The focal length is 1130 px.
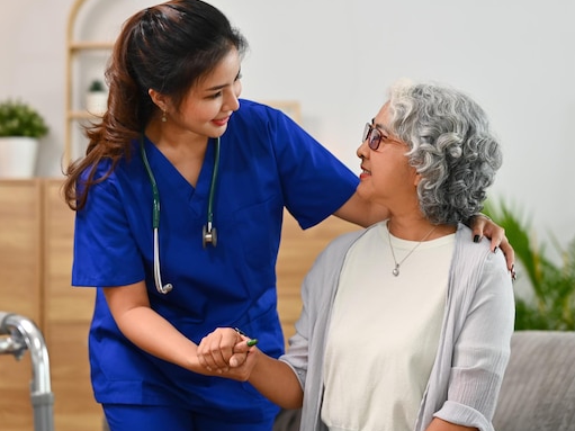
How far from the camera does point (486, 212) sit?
182 inches

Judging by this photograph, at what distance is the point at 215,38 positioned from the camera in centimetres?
203

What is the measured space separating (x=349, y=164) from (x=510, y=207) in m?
0.74

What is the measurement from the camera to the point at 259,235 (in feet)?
7.41

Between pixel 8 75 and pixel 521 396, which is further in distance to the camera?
pixel 8 75

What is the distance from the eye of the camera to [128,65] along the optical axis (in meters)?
2.10

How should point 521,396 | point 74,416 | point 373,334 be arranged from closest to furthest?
1. point 373,334
2. point 521,396
3. point 74,416

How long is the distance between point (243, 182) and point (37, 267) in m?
2.48

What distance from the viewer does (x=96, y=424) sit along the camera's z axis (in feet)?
14.7

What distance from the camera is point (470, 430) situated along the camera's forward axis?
1.91m

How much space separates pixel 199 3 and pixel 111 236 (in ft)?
1.55

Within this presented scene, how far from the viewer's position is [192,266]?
220cm

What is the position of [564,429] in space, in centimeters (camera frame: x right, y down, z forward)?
(63, 48, 254)

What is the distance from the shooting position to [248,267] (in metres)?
2.25

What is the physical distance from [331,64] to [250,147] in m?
2.78

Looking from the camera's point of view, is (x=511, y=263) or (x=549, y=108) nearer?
(x=511, y=263)

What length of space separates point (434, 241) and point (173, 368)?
57 cm

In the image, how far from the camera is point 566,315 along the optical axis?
469cm

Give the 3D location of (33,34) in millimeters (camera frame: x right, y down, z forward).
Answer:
(-1131, -806, 5014)

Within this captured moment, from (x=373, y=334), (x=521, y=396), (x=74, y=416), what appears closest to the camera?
(x=373, y=334)

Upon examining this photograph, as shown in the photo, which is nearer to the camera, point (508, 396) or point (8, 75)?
point (508, 396)

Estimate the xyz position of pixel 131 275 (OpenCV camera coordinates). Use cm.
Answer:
(-30, 11, 215)

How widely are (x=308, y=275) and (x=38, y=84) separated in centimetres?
316
